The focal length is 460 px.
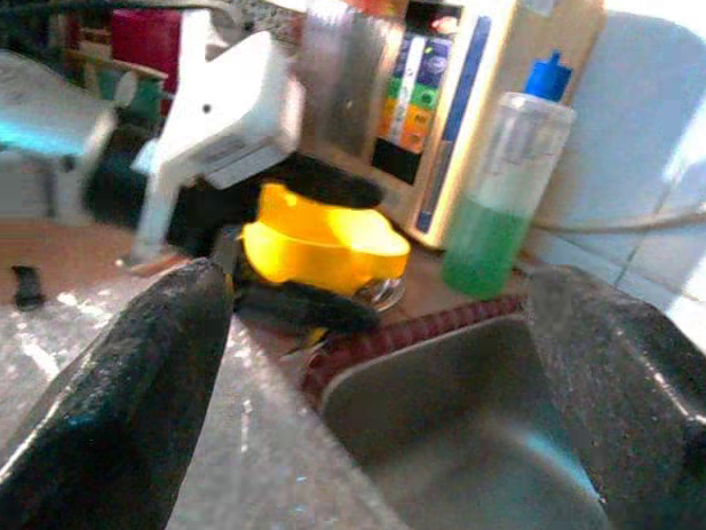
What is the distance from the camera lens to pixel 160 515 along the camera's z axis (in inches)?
2.69

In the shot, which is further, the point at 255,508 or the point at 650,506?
the point at 255,508

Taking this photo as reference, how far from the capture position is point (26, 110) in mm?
177

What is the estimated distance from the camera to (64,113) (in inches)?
7.25

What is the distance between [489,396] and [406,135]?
0.270 m

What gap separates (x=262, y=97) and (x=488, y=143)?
0.270 metres

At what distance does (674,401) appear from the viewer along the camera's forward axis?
0.199 ft

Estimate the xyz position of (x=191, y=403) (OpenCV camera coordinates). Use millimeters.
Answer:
(-27, 23, 76)

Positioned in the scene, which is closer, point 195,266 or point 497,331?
point 195,266

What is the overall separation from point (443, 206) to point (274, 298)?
0.215m

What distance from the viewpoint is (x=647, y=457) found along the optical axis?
0.217 ft

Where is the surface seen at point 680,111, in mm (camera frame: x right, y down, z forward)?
(309, -145, 431)

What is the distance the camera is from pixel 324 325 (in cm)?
28.9

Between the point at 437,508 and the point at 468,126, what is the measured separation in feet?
1.070

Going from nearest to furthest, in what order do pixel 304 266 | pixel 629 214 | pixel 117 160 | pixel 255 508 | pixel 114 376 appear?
pixel 114 376 < pixel 255 508 < pixel 117 160 < pixel 304 266 < pixel 629 214

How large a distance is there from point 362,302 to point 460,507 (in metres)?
0.221

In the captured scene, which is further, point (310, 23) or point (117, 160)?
point (310, 23)

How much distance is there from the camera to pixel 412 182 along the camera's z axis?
0.449 m

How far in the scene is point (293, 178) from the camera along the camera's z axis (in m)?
0.224

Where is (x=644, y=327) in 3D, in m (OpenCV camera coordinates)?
(0.045, 0.010, 0.070)

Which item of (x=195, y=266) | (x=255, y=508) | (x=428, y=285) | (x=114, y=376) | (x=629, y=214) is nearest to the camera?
(x=114, y=376)

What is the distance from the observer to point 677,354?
0.066m

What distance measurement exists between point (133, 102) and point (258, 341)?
34.3 centimetres
